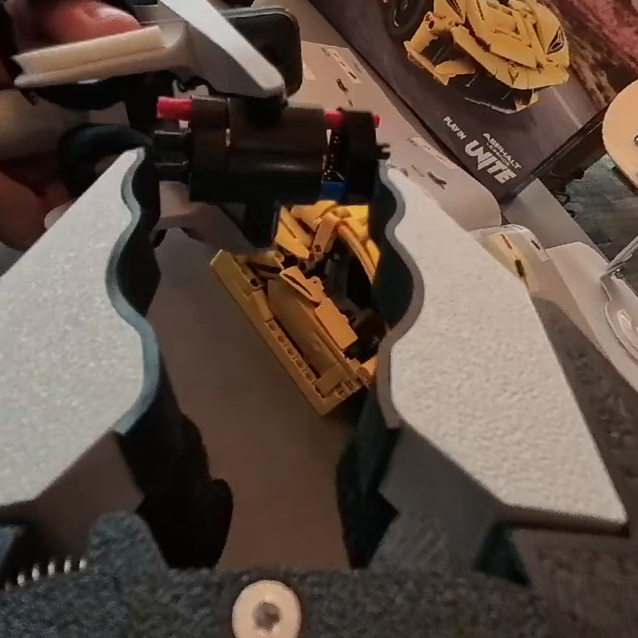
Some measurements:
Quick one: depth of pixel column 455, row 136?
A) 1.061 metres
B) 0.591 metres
B
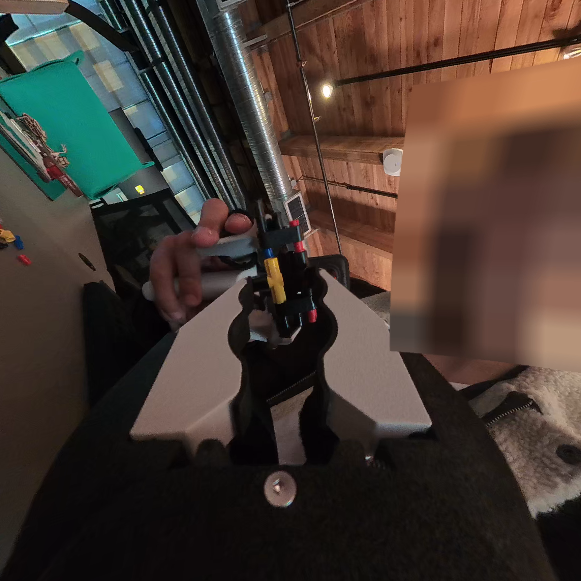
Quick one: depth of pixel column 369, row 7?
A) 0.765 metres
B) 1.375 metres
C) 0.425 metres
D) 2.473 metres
D
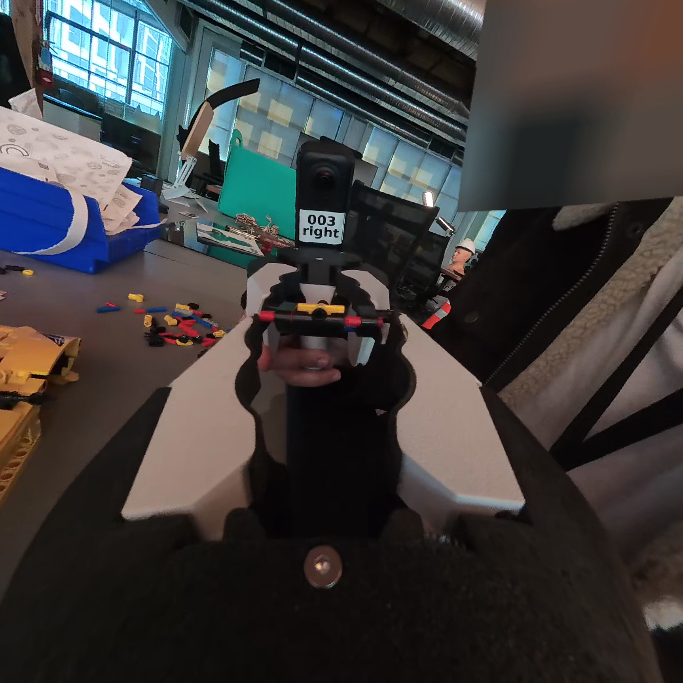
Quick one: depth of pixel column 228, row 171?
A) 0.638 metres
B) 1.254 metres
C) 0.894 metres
B
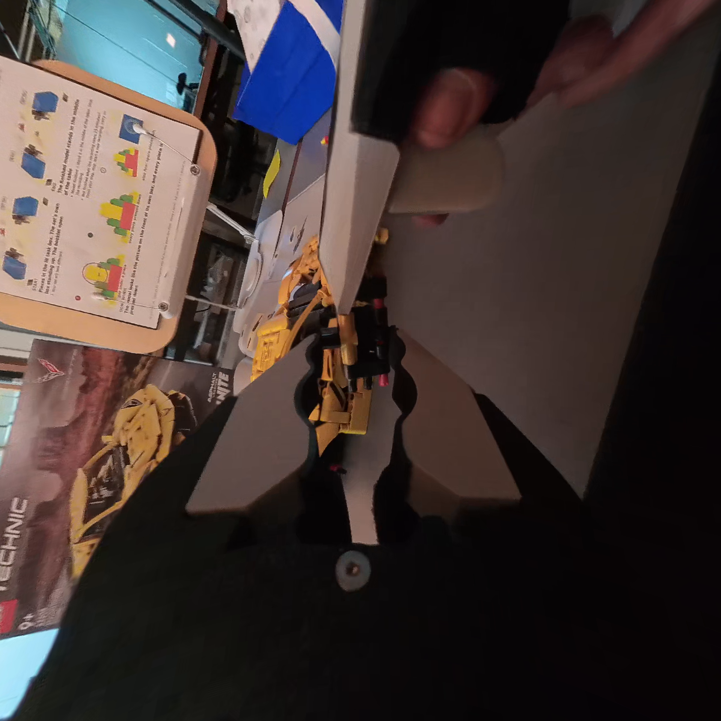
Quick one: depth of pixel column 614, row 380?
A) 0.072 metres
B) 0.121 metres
B
